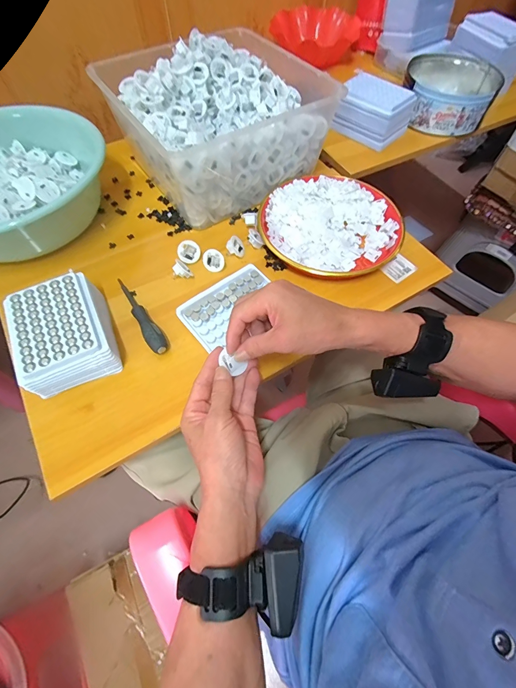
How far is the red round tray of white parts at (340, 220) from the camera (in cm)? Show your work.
Edges: (258, 226), (404, 227)
Actual size ≈ 23.1 cm
Size in the image = √((404 - 258)² + (227 - 226)²) = 146 px
Focal length ≈ 320 px
Depth = focal length · actual size / size in the image = 320 · 23.1 / 146 = 50.6 cm
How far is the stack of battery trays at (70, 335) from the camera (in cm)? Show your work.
Edges: (40, 283), (77, 386)
Actual size ≈ 13.4 cm
Size in the image = √((77 - 40)² + (386 - 283)²) = 109 px
Depth = focal length · actual size / size in the image = 320 · 13.4 / 109 = 39.3 cm
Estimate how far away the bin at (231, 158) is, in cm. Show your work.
Edges: (148, 176), (326, 73)
Actual size ≈ 34.2 cm
Size in the image = √((326 - 148)² + (176 - 73)²) = 206 px
Depth = focal length · actual size / size in the image = 320 · 34.2 / 206 = 53.1 cm
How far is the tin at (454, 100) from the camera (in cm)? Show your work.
Edges: (403, 82), (503, 82)
Actual size ≈ 21.0 cm
Size in the image = 503 - 403 = 100 px
Depth = focal length · actual size / size in the image = 320 · 21.0 / 100 = 67.2 cm
